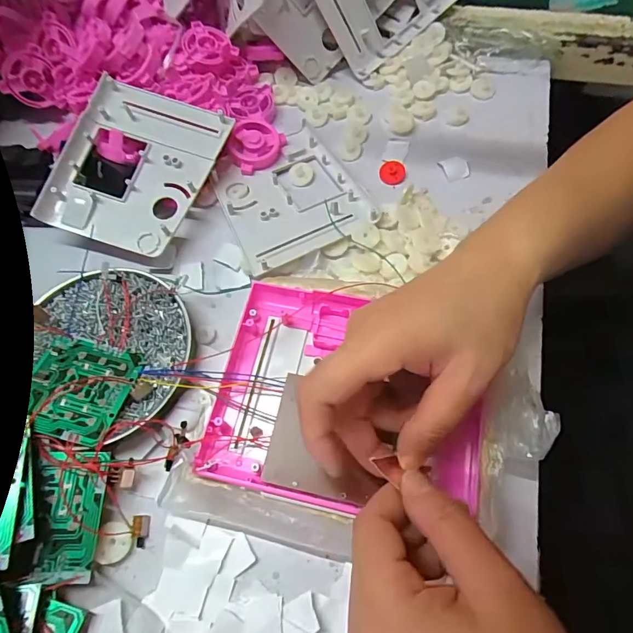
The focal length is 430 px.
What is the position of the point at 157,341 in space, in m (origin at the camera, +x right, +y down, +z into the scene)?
(-0.120, 0.019, 0.323)

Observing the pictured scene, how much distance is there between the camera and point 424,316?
19.2cm

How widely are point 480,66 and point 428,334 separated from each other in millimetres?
385

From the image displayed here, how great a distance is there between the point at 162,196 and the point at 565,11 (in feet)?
1.55

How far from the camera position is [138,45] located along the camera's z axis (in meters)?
0.41

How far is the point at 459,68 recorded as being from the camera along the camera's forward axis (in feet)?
1.44

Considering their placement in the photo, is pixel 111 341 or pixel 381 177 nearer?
pixel 111 341

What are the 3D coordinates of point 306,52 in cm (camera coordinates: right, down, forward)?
(-1.0, -27.1, 43.8)

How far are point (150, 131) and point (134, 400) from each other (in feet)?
0.77

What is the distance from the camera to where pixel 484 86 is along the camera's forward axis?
432 mm

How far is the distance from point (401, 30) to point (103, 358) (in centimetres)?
44.2

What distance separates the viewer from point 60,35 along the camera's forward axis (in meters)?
0.43

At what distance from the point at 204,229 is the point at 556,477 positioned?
1.088 ft

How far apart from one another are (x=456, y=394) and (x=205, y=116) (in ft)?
1.04

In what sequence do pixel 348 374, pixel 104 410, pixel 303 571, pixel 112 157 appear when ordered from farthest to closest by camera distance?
pixel 112 157
pixel 104 410
pixel 303 571
pixel 348 374

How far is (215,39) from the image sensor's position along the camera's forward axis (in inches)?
17.00

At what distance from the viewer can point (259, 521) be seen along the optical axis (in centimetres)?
25.0

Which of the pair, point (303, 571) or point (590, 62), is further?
point (590, 62)

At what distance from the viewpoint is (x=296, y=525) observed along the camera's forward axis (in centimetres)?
24.7

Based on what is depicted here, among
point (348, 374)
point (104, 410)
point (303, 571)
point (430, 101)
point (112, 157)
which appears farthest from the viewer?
point (430, 101)

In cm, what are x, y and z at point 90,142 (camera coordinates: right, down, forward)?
(-19.5, -15.1, 37.0)

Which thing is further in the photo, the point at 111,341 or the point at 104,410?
the point at 111,341

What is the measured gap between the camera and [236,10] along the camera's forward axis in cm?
40.3
